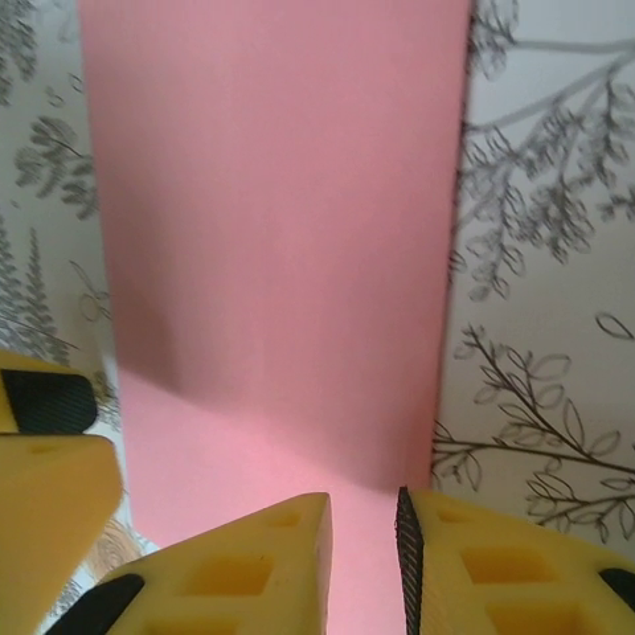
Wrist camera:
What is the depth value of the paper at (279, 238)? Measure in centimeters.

10.2 cm

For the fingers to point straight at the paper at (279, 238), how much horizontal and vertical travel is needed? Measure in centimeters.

1.7 cm to the left, 4.2 cm up

